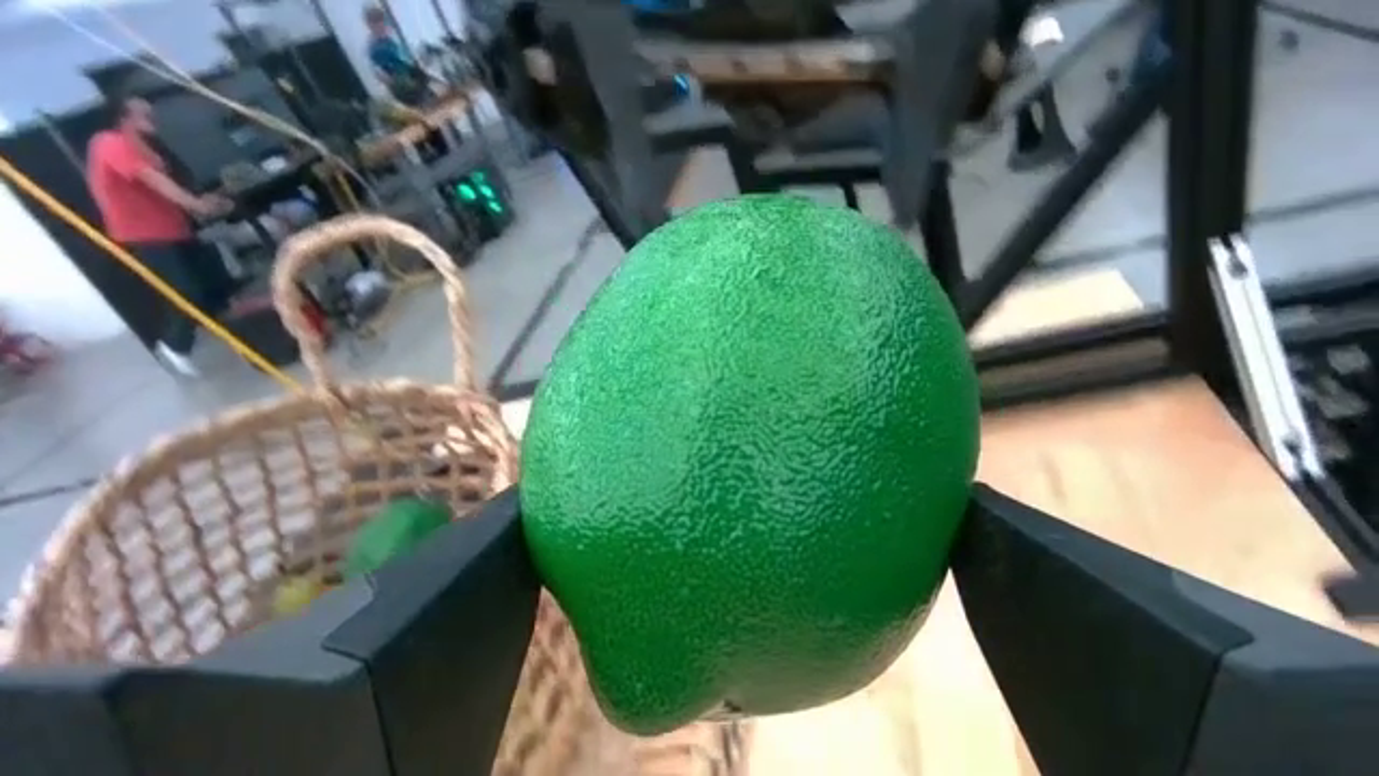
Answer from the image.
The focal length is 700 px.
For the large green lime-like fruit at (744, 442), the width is 6 cm.
